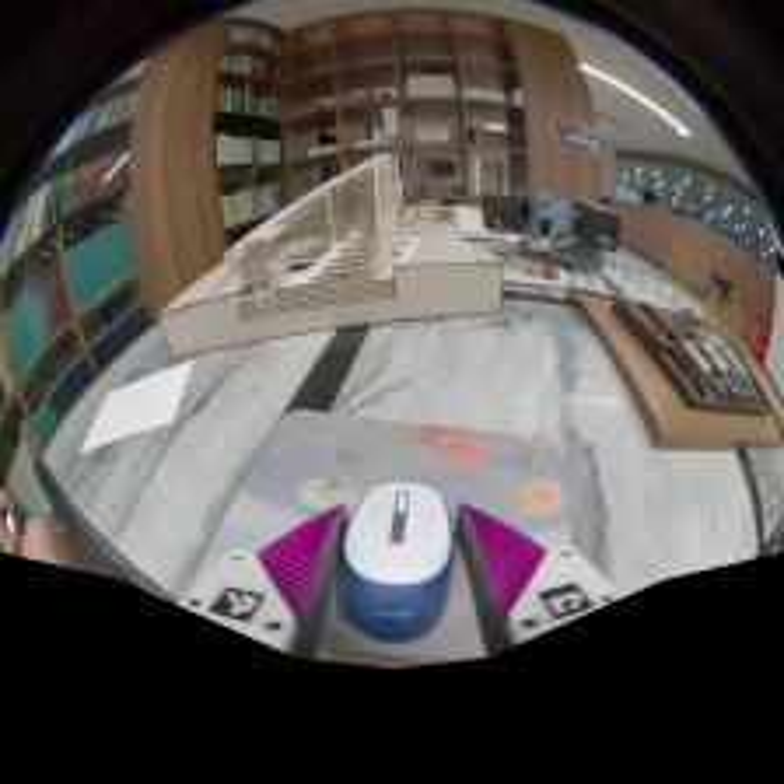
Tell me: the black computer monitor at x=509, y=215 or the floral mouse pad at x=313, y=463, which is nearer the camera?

The floral mouse pad.

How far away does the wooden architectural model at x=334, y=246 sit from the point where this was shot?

42.4 cm.

